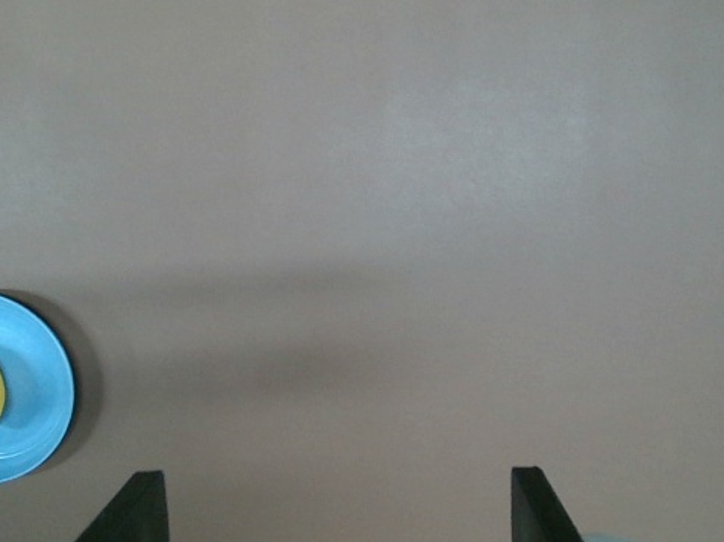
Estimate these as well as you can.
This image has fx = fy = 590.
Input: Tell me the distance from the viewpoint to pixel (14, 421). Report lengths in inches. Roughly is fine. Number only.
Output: 24
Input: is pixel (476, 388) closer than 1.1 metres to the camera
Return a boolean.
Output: True
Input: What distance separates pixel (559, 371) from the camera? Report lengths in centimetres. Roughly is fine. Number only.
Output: 60
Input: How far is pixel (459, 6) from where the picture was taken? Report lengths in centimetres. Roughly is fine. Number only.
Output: 56
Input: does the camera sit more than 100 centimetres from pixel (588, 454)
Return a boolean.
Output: False
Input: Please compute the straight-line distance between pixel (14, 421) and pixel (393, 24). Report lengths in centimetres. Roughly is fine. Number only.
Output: 56
